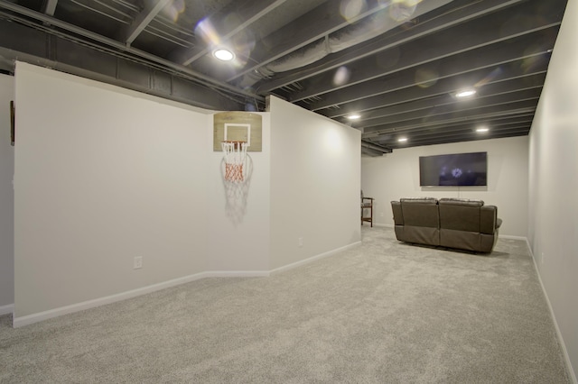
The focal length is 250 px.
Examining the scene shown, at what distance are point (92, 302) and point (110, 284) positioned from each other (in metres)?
0.20

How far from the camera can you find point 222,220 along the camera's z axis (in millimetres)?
3385

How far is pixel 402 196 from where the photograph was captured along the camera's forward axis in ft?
25.4

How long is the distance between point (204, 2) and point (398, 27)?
1.70 metres

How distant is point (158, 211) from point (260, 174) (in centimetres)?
131

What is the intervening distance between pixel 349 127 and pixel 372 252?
2.46 m

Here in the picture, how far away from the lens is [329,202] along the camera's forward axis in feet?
14.8

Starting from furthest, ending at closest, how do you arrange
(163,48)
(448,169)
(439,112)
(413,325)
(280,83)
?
1. (448,169)
2. (439,112)
3. (280,83)
4. (163,48)
5. (413,325)

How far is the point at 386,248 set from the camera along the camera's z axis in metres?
4.99

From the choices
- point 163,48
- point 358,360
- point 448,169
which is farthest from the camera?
point 448,169

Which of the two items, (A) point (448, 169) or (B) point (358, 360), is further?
(A) point (448, 169)

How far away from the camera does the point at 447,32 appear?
8.07ft

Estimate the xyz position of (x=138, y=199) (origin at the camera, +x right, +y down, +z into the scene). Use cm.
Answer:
(-167, 9, 282)

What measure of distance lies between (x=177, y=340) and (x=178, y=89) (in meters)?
2.73

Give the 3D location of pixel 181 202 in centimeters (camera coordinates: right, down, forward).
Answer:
(-134, 13, 315)

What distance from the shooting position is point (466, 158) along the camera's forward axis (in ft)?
21.7

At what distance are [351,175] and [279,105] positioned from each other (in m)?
2.25

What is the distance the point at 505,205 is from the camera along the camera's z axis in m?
6.25

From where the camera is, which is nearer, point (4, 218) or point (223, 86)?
point (4, 218)

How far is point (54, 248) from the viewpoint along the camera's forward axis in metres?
2.32

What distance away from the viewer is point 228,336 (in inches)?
78.2

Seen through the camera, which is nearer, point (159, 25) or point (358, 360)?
point (358, 360)

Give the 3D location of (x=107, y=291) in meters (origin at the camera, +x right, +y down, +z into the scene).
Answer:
(-1.86, 1.02, 2.59)
